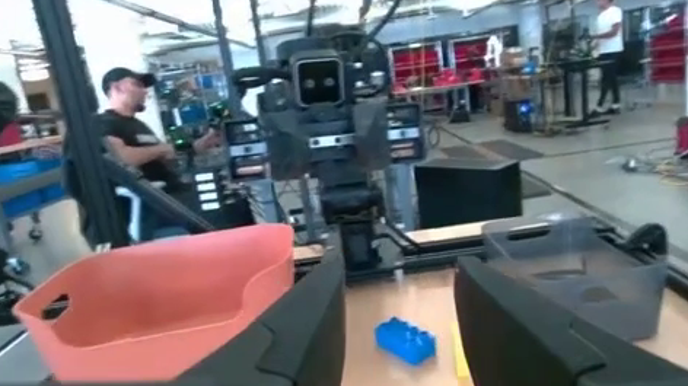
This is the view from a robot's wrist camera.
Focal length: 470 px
depth of the surface at x=486, y=185
Answer: ~2.43 m
depth from camera for the surface at x=222, y=188
Answer: ~2.06 m
I'm trying to tell which is farther from the camera, the surface at x=165, y=172 or the surface at x=187, y=289.
Answer: the surface at x=165, y=172
I want to know how far the surface at x=153, y=26 is from the camera.
Answer: ~4.65 m
So how far away from us is the surface at x=283, y=313 in this picture?
Answer: ~0.08 m
What's the range from the camera to the surface at x=236, y=270?
Answer: ~0.62 m
Compute the norm of the vector from the surface at x=165, y=172 to the surface at x=236, y=270.
Answer: ~1.59 m
